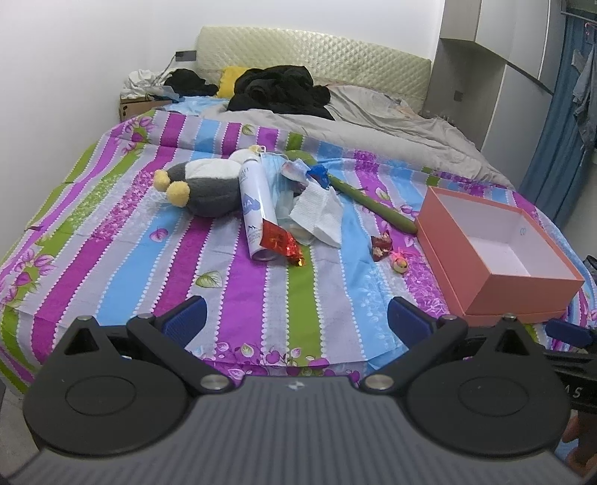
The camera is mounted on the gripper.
measured distance pixel 508,362 to pixel 352,110 (m):
1.363
pixel 249,90 distance from lens (m):
1.167
greater camera distance (pixel 508,362, pixel 255,272):
pixel 255,272
farther target (pixel 119,344, pixel 488,50):
pixel 488,50
proximity winner pixel 352,110 vs pixel 271,362:
pixel 271,362
